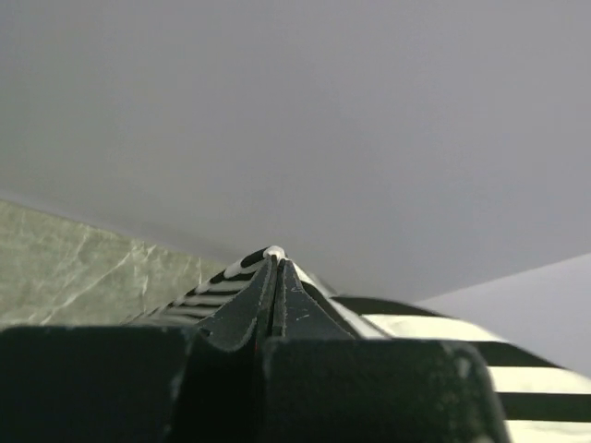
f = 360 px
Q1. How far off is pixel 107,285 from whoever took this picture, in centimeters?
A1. 54.1 centimeters.

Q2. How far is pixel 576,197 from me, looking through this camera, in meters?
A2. 0.551 meters.

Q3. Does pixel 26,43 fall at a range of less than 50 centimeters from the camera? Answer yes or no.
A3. Yes.

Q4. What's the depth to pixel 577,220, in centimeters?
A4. 61.3 centimeters.

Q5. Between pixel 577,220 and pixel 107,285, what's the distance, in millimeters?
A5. 777 millimeters.

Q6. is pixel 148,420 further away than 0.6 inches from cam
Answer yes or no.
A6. Yes.

